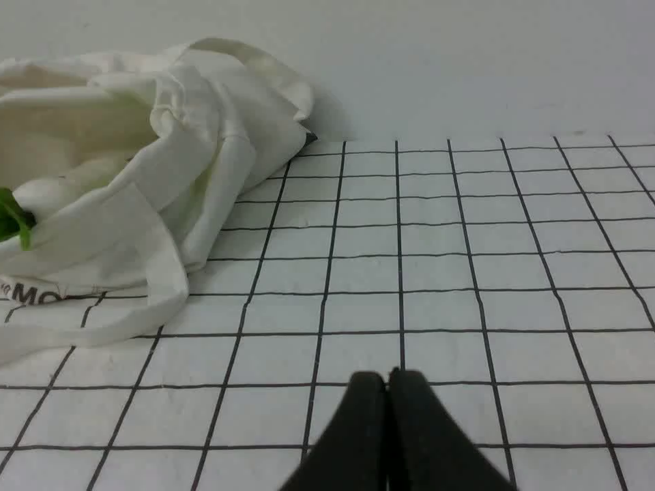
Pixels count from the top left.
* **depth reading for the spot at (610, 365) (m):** 0.34
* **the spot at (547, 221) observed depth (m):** 0.46
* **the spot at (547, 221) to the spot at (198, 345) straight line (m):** 0.27
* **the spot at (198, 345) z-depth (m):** 0.37
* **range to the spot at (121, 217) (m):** 0.38
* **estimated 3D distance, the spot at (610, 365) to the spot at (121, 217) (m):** 0.30
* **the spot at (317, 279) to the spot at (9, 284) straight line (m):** 0.19
